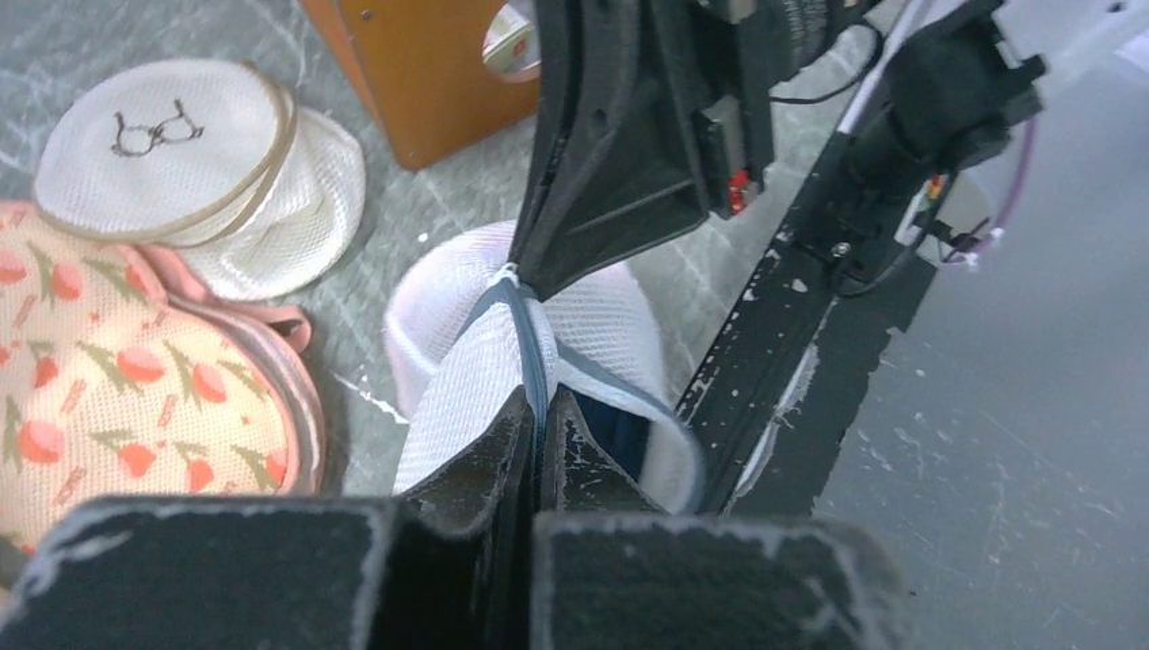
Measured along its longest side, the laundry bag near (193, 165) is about 20.9 centimeters.
